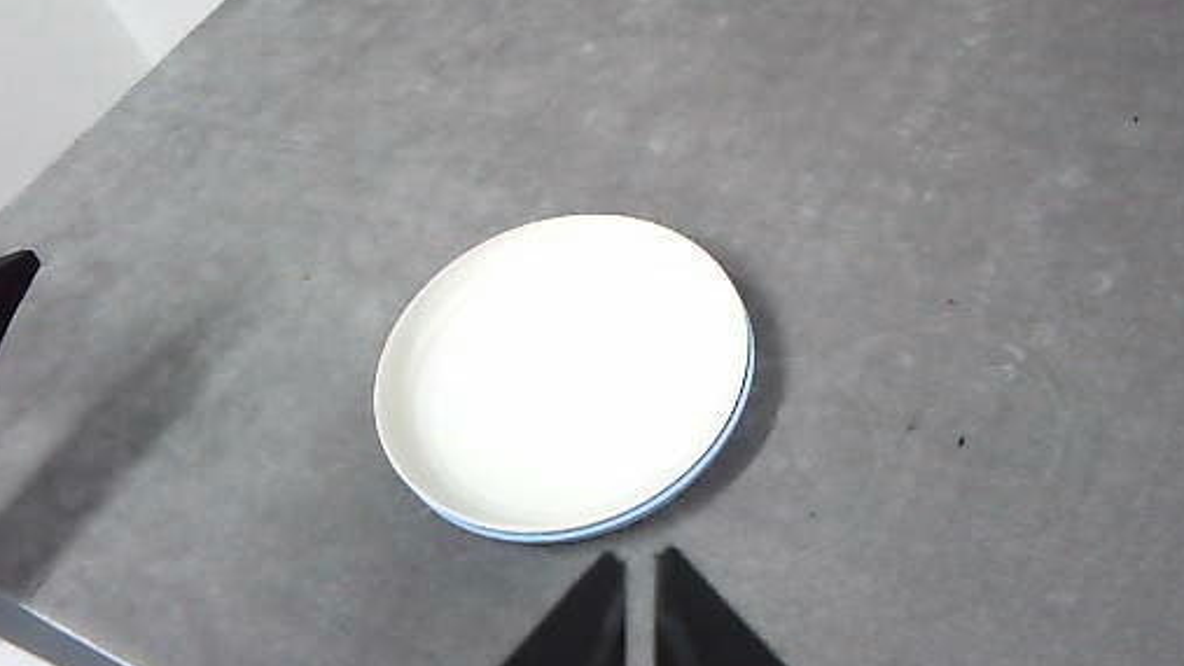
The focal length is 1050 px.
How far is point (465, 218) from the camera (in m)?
0.698
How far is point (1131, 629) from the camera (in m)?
0.426
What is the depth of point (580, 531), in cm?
49.9
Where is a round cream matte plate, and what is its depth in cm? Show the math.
Pixel: (566, 372)
Edges: (392, 464), (737, 292)
Size in the image = sqrt((737 - 392)^2 + (464 - 292)^2) = 385 px
Actual size: about 20.2 cm
Depth = focal length * actual size / size in the image = 1050 * 20.2 / 385 = 55.1 cm
